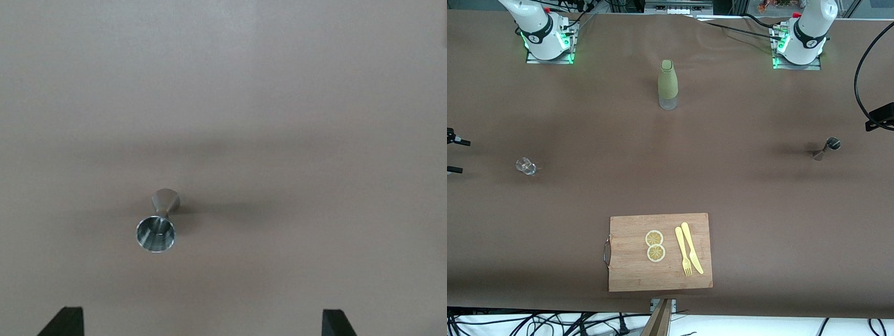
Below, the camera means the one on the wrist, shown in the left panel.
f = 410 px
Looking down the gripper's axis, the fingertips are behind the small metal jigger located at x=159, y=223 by 32.7cm.
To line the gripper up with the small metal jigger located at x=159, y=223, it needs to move 7.8cm to the left.
